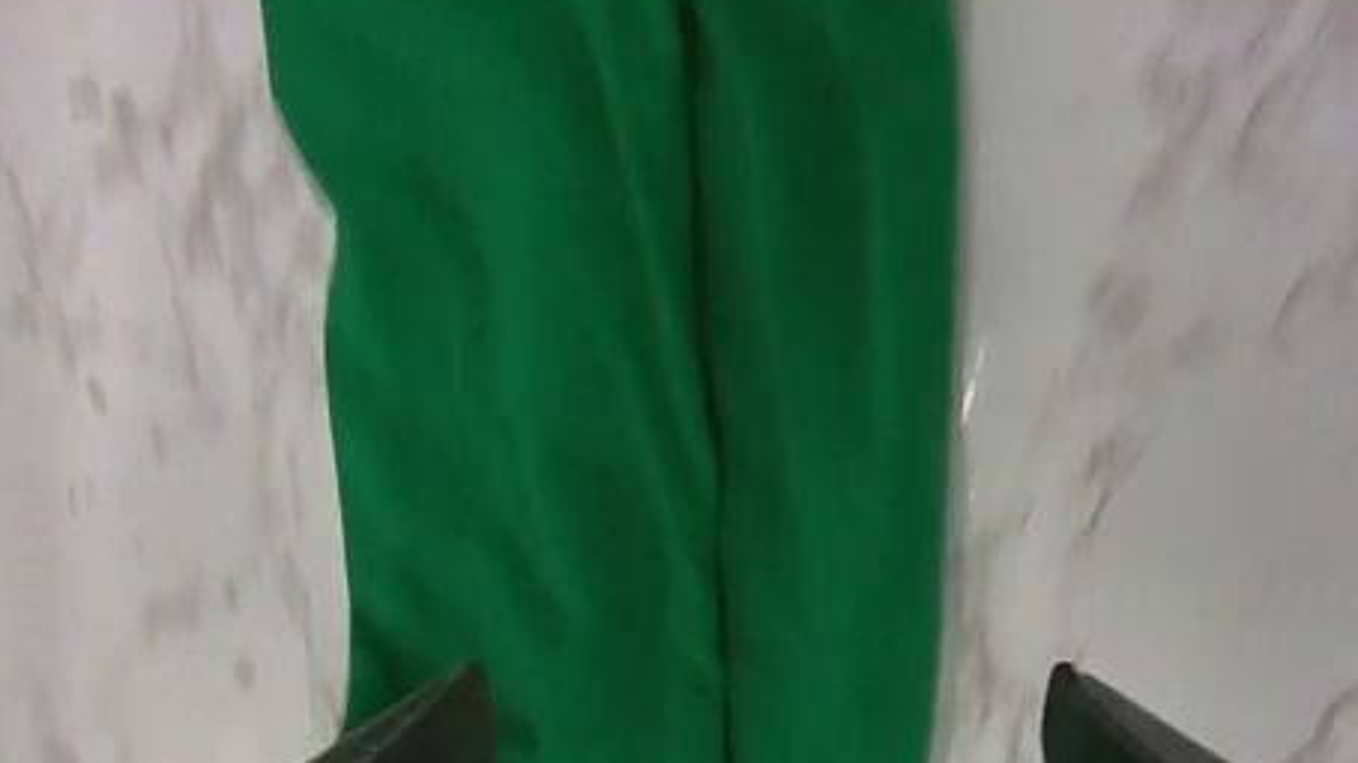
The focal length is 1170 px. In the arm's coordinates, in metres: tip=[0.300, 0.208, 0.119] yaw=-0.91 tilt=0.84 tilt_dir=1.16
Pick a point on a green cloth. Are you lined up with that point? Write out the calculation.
Green cloth: at (614, 73)
Where the gripper would land if lowered straight down: (1014, 563)
Offset right in the image ≈ -0.091 m
Offset up in the image ≈ 0.106 m
Image right, in the arm's axes = (cos(yaw), sin(yaw)) = (cos(-0.91), sin(-0.91)) = (0.614, -0.790)
Image up, in the arm's axes = (-sin(yaw), cos(yaw)) = (0.790, 0.614)
Move = offset right × image right + offset up × image up = -0.091 × (0.614, -0.790) + 0.106 × (0.790, 0.614) = (0.028, 0.137) m
Goal = tip + move = (0.300, 0.208) + (0.028, 0.137) = (0.328, 0.345) m
Length of the move = √(0.028² + 0.137²) = 0.140 m
Lined up (within 0.02 m)? 0.140 ≥ 0.02, so no
